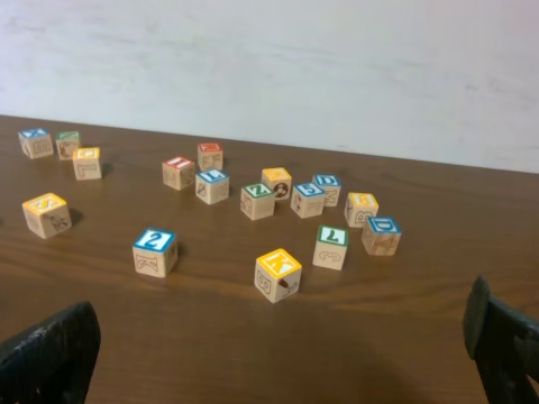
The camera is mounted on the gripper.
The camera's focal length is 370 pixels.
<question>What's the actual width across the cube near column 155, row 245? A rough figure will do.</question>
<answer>4 cm</answer>
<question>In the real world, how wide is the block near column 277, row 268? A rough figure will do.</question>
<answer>5 cm</answer>
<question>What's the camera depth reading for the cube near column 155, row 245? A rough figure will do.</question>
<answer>32 cm</answer>
